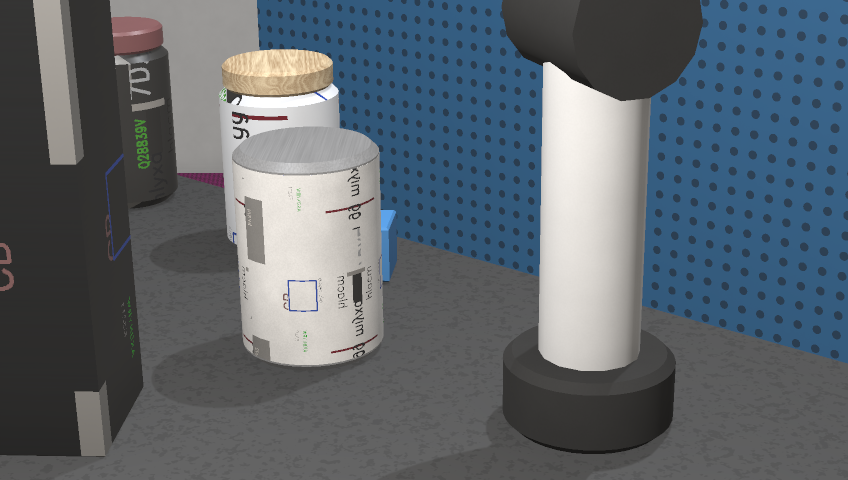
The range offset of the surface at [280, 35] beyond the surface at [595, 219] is 645mm.
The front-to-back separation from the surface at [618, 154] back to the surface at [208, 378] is 112mm.
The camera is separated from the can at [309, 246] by 695mm.
